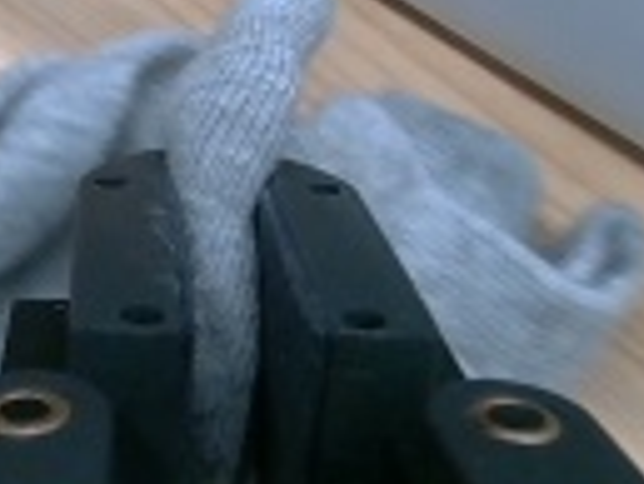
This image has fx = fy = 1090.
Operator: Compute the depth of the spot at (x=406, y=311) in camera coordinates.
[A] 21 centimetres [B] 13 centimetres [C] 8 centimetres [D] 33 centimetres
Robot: C
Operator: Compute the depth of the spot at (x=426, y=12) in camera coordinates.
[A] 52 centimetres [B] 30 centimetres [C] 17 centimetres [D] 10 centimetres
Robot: C
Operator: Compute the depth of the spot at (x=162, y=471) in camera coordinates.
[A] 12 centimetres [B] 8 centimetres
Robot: B
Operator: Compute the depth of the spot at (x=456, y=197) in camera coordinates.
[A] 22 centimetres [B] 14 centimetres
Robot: B
